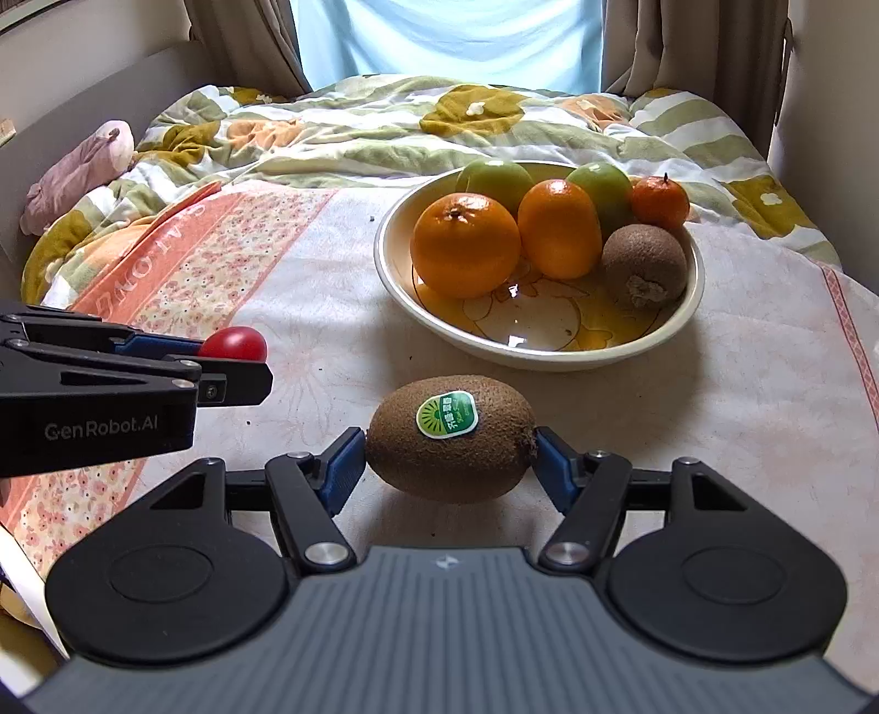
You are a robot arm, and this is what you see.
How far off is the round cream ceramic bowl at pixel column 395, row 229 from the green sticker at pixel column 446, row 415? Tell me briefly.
Approximately 16.2 cm.
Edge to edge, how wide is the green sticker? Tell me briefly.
Approximately 1.9 cm.
